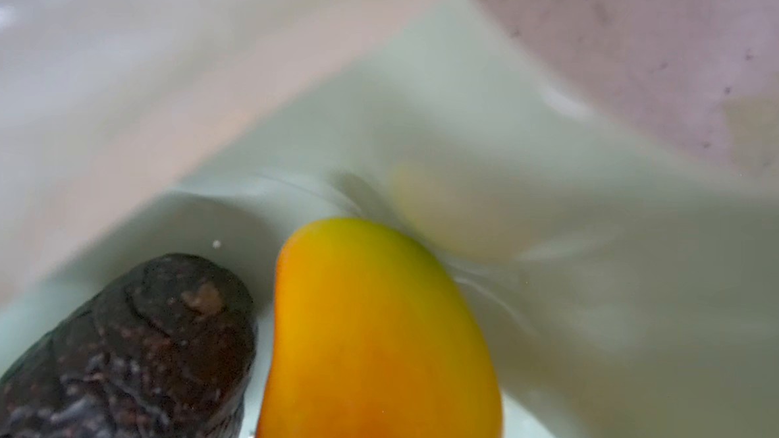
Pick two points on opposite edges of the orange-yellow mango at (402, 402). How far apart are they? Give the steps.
Actual size ≈ 4.4 cm
Opposite edges: (263, 402), (502, 402)
Size in the image = 502 − 263 = 239 px
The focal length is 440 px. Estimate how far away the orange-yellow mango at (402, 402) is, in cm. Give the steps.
Distance from the camera = focal length × actual size / size in the image = 440 × 4.4 / 239 = 8.1 cm
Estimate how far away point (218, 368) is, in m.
0.097
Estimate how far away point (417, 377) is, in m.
0.077
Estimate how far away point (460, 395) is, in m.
0.078
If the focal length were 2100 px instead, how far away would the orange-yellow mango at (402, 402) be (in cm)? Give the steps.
Distance from the camera = focal length × actual size / size in the image = 2100 × 4.4 / 239 = 38.7 cm
